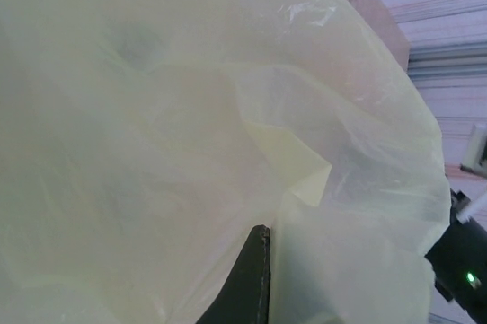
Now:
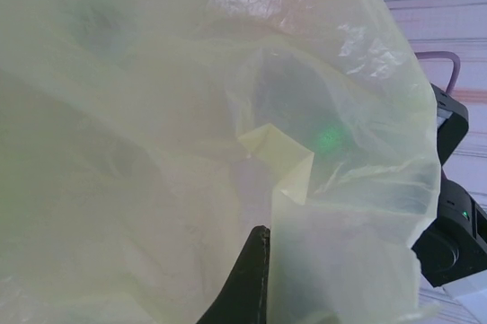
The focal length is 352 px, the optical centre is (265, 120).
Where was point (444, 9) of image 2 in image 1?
out of view
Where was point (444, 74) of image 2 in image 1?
out of view
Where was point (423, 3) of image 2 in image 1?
out of view
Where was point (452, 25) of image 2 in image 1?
out of view
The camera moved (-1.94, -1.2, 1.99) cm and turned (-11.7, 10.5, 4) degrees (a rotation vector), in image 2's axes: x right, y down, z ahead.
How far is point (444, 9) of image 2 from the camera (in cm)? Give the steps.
Match in image 1: out of view, so can't triangulate
Estimated depth: about 73.5 cm
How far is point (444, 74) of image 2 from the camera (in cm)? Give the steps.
Match in image 1: out of view, so can't triangulate
Estimated depth: about 72.9 cm
